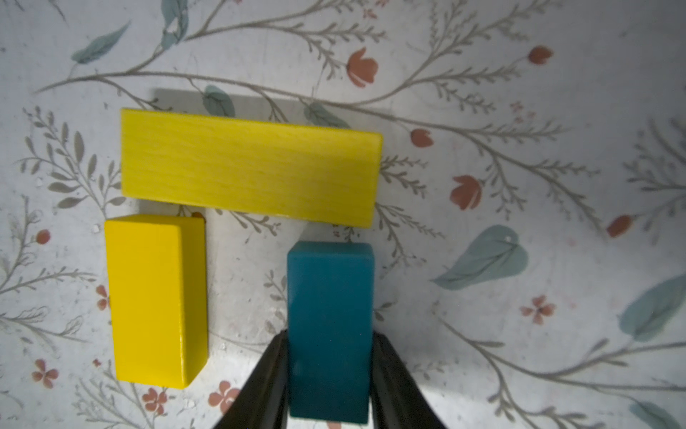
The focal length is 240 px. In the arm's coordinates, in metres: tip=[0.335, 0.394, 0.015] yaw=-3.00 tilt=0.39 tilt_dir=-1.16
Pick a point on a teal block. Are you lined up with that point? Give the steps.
Teal block: at (331, 297)
Spot straight below the gripper: (334, 347)
Error right in the image ≈ 0.001 m
Error up in the image ≈ 0.025 m
Image right, in the arm's axes = (cos(yaw), sin(yaw)) = (cos(-3.00), sin(-3.00)) = (-0.990, -0.141)
Image up, in the arm's axes = (-sin(yaw), cos(yaw)) = (0.141, -0.990)
Move = error right × image right + error up × image up = 0.001 × (-0.990, -0.141) + 0.025 × (0.141, -0.990) = (0.003, -0.025) m
Target = tip + move = (0.335, 0.394) + (0.003, -0.025) = (0.338, 0.369) m
Distance to move = √(0.003² + (-0.025)²) = 0.025 m
Lined up (within 0.02 m)? 0.025 ≥ 0.02, so no
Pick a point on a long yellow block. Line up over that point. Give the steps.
Long yellow block: at (249, 167)
Spot straight below the gripper: (334, 347)
Error right in the image ≈ -0.028 m
Error up in the image ≈ 0.066 m
Image right, in the arm's axes = (cos(yaw), sin(yaw)) = (cos(-3.00), sin(-3.00)) = (-0.990, -0.141)
Image up, in the arm's axes = (-sin(yaw), cos(yaw)) = (0.141, -0.990)
Move = error right × image right + error up × image up = -0.028 × (-0.990, -0.141) + 0.066 × (0.141, -0.990) = (0.037, -0.061) m
Target = tip + move = (0.335, 0.394) + (0.037, -0.061) = (0.372, 0.333) m
Distance to move = √(0.037² + (-0.061)²) = 0.071 m
Already lined up (within 0.02 m)? 0.071 ≥ 0.02, so no
